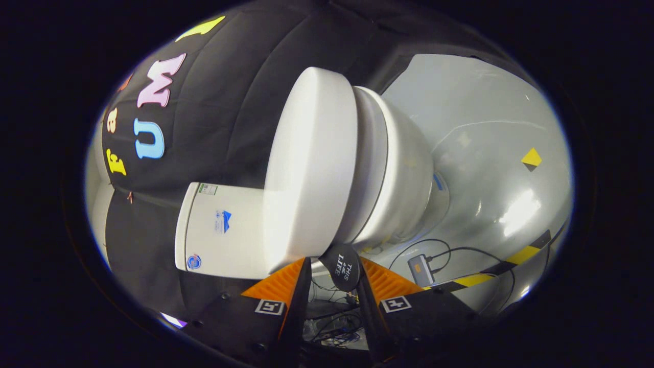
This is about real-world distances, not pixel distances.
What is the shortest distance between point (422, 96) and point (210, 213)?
2.980 ft

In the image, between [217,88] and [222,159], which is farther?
[222,159]

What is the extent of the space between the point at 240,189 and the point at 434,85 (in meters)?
0.876

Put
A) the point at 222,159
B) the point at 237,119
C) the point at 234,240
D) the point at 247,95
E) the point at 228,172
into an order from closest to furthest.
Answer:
the point at 234,240, the point at 247,95, the point at 237,119, the point at 222,159, the point at 228,172

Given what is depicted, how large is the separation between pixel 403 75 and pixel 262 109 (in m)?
0.765

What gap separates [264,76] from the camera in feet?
1.822

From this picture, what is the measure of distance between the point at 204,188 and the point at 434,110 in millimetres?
882

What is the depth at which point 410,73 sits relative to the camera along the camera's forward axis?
54.6 centimetres

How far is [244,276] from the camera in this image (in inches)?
12.62

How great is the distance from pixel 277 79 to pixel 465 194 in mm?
902

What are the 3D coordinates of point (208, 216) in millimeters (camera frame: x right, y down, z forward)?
(-383, 107, 394)

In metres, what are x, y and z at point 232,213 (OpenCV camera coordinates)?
(-0.315, 0.098, 0.446)

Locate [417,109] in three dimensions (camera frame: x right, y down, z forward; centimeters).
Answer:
(34.1, -35.4, 51.6)

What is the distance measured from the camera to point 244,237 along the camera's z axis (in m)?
0.410

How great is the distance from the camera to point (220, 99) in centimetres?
54.8

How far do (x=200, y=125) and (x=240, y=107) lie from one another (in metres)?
0.261

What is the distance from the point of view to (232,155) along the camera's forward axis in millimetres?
851

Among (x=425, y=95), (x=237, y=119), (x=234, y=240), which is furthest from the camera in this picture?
(x=237, y=119)

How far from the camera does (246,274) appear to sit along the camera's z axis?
0.327 metres

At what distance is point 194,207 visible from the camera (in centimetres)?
38.6

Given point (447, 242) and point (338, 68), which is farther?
point (338, 68)

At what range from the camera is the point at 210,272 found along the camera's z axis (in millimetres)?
279

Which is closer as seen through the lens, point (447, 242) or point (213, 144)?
point (447, 242)
